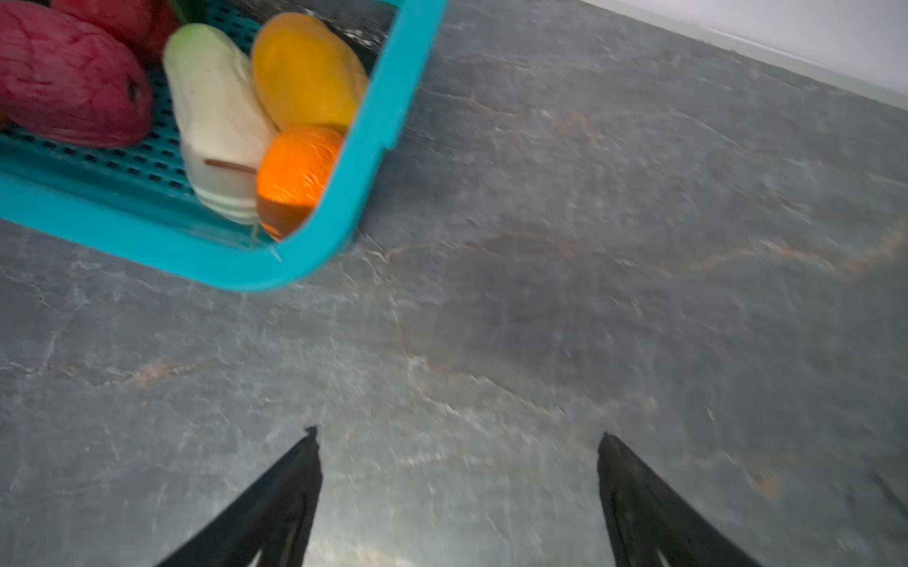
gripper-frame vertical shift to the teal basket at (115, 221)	5 cm up
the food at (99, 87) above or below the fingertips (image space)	above
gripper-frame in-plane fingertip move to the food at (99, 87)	20 cm left, 9 cm up
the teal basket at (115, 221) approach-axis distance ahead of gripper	4 cm
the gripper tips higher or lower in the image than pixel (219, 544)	higher
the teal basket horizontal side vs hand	left
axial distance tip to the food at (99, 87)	14 cm
